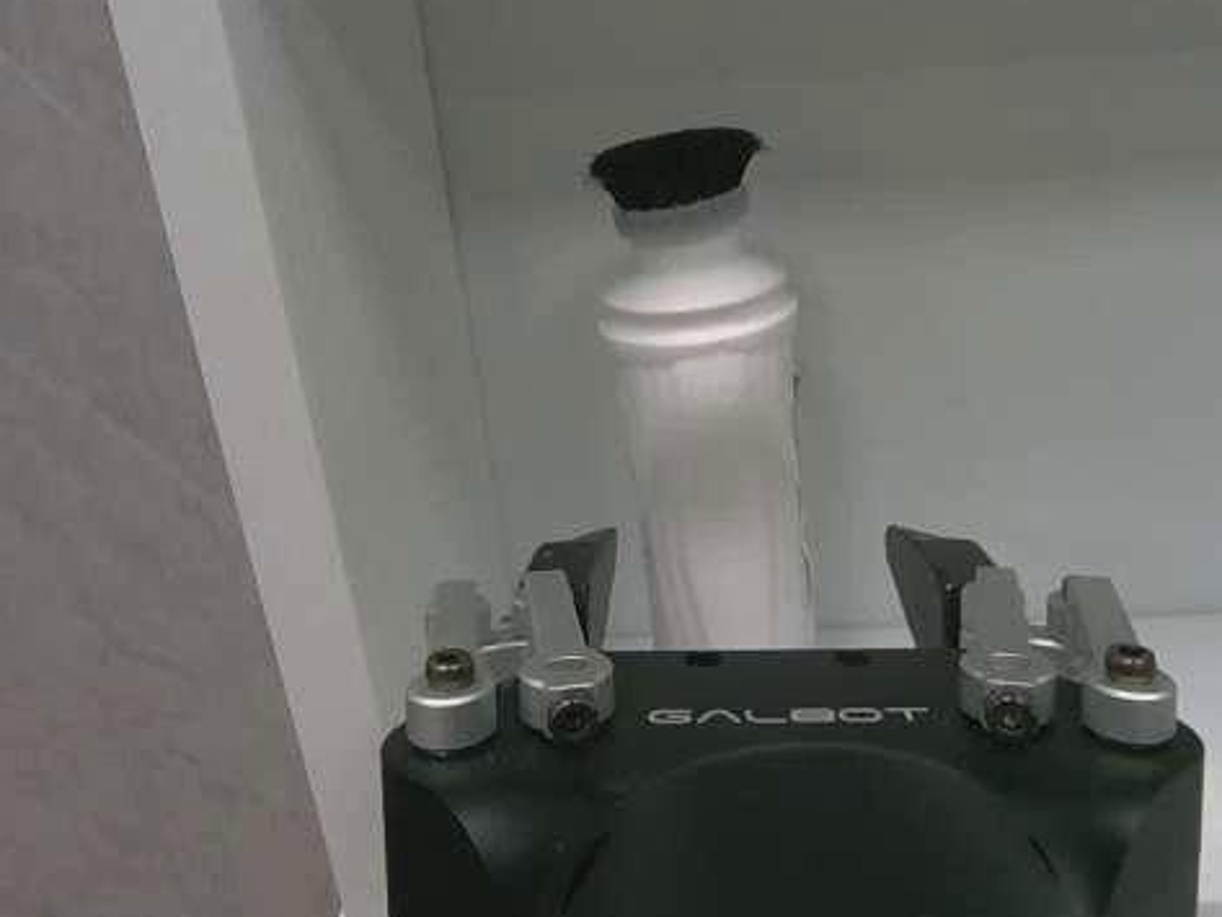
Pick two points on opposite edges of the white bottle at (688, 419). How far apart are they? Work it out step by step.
Actual span ≈ 3.2 cm
Opposite edges: (626, 423), (791, 415)
Span in the image = √((791 - 626)² + (423 - 415)²) = 165 px
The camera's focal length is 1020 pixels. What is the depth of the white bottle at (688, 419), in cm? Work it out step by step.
Distance from the camera = focal length · actual span / span in the image = 1020 · 3.2 / 165 = 19.8 cm
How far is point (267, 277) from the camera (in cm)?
15.9
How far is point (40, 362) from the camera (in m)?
0.28
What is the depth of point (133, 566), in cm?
29.9
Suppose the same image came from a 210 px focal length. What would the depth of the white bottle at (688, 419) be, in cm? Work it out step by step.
Distance from the camera = focal length · actual span / span in the image = 210 · 3.2 / 165 = 4.1 cm
